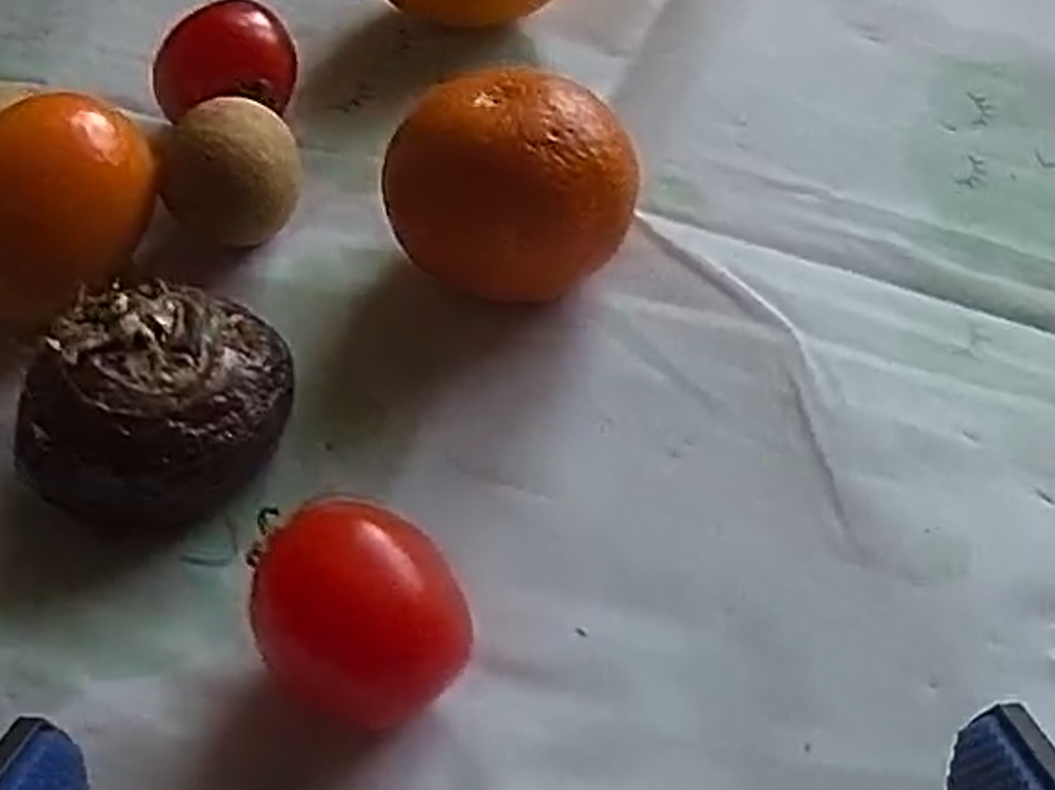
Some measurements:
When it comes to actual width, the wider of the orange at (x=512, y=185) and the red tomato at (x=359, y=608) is the orange.
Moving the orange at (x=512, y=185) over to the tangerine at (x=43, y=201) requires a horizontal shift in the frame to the left.
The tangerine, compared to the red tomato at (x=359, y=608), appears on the left side in the image.
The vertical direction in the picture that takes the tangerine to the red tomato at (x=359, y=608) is down.
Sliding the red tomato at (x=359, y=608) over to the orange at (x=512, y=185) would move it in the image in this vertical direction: up.
